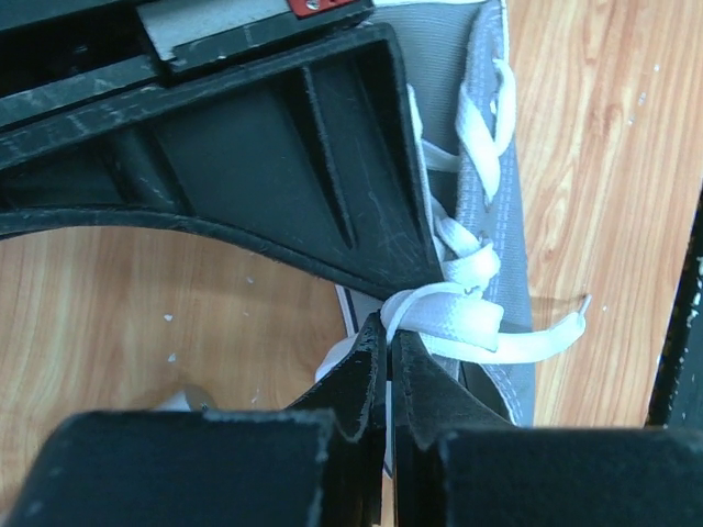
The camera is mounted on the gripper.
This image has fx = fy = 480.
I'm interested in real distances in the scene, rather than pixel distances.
The straight-line distance between point (146, 281) and point (380, 184) is 12.8 cm.
Point (243, 52) sits 9.7 cm from the camera.
The camera sees point (534, 45) at a depth of 21.0 cm.
